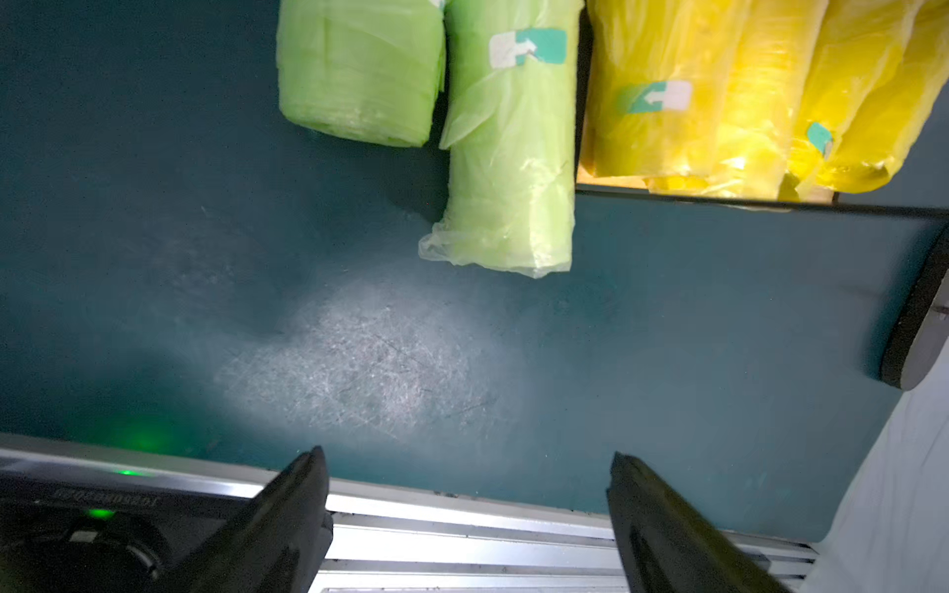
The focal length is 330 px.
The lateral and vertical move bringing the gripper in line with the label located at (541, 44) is 2.4 cm right and 10.5 cm up.
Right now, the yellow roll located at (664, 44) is 15.4 cm from the gripper tips.
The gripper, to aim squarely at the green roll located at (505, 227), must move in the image up.
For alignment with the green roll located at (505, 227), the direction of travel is right.
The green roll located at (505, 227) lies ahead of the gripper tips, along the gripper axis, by 6.2 cm.
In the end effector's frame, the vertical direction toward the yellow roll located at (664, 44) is up.
